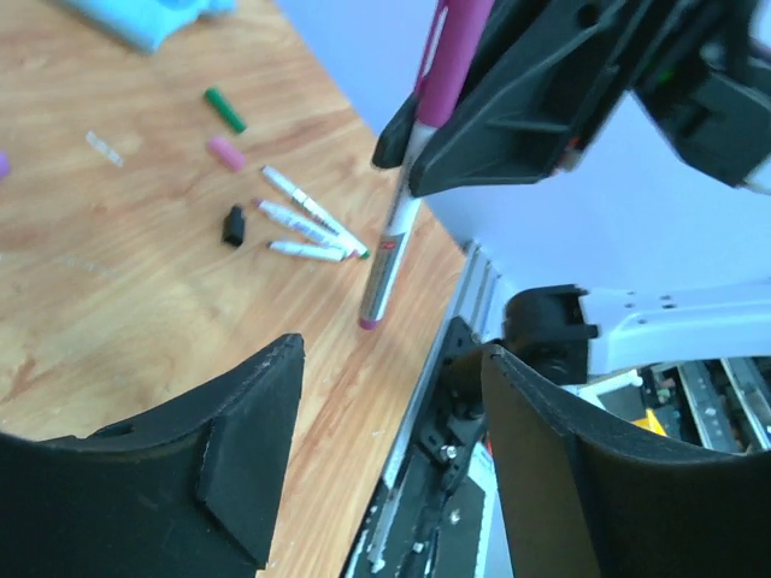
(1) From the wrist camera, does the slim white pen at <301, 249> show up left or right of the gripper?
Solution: Left
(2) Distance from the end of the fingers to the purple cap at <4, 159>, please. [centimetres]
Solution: Approx. 23.5 centimeters
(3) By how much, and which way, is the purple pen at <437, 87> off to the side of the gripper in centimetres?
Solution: Right 1.3 centimeters
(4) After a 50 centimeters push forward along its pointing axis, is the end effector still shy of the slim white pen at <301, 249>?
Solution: No
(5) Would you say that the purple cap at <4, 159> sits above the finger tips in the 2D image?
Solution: Yes
